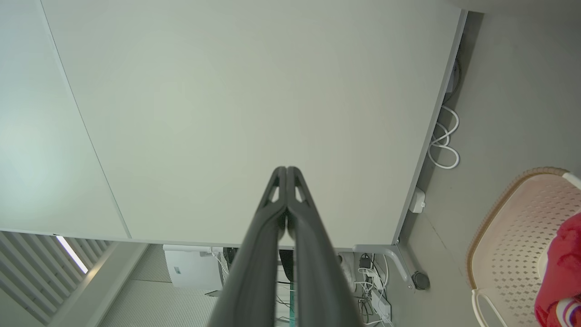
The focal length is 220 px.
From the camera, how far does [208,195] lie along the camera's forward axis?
2.813 ft

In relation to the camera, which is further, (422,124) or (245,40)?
(422,124)

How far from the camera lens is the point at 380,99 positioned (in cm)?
67.3

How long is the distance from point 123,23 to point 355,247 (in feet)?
3.718

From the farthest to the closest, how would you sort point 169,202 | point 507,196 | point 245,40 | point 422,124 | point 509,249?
point 169,202 > point 422,124 > point 245,40 > point 509,249 > point 507,196

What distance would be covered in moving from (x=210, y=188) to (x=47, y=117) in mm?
590

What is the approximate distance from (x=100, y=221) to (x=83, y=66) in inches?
25.73

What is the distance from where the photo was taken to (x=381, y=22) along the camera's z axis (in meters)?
0.578

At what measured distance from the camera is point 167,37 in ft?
1.976

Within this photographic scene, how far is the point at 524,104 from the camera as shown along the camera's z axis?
0.468 m

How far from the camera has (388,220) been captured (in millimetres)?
903

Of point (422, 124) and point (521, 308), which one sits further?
point (422, 124)

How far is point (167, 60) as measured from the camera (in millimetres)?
630

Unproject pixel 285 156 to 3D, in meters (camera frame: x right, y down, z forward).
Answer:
(-0.012, -0.016, 0.772)

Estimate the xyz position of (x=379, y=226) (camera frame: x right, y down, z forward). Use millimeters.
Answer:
(380, 273, 917)

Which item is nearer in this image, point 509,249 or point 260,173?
point 509,249

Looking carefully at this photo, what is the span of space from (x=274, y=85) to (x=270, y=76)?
27 millimetres

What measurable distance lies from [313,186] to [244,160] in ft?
0.880

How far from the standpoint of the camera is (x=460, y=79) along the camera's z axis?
673 mm

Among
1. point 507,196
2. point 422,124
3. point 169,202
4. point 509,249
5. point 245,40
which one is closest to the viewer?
point 507,196

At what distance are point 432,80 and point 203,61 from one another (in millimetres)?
673

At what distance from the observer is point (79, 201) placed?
2.904 ft

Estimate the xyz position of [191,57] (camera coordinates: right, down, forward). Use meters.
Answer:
(-0.276, -0.294, 0.627)
